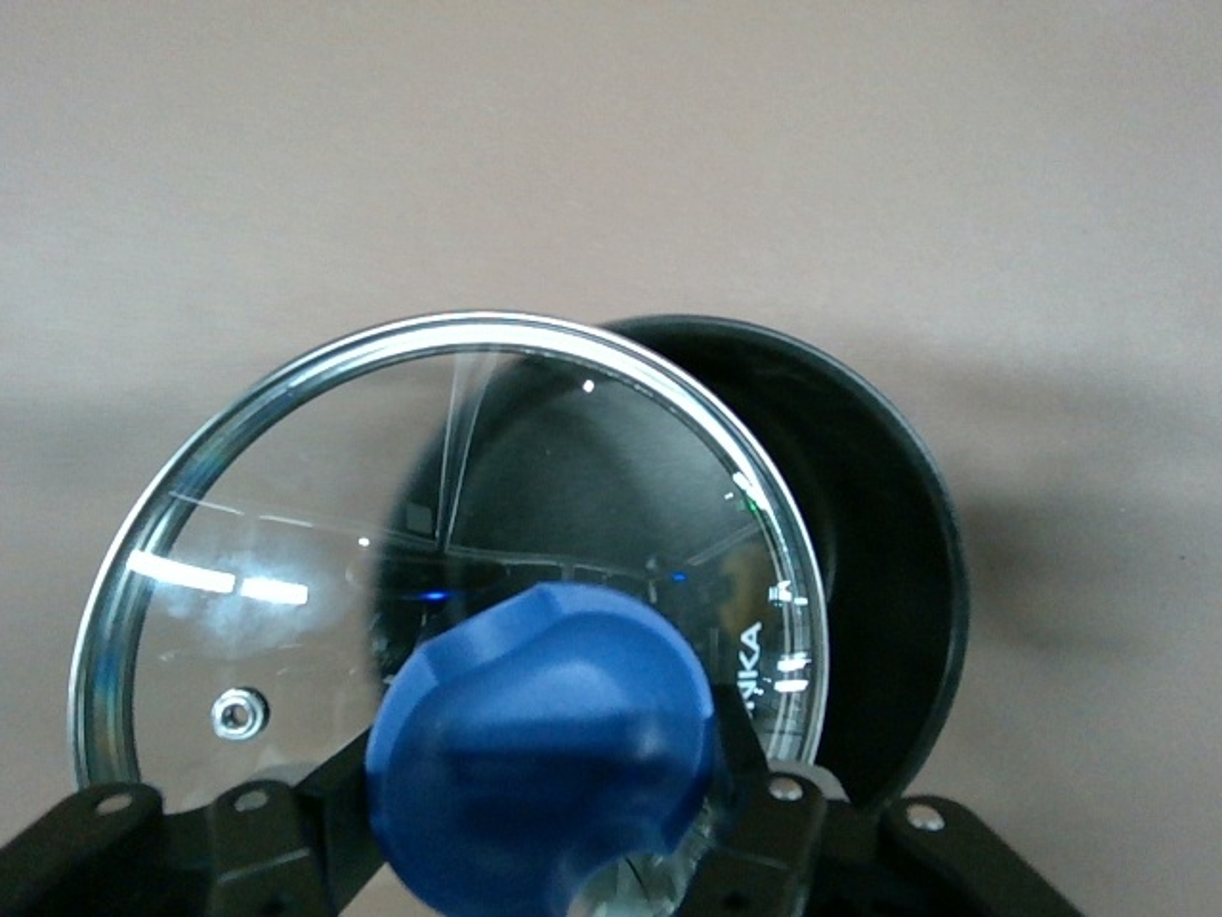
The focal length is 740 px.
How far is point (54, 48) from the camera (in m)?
0.260
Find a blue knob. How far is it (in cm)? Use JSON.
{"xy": [545, 736], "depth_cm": 12.7}
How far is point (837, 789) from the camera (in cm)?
12.0
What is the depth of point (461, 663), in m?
0.127
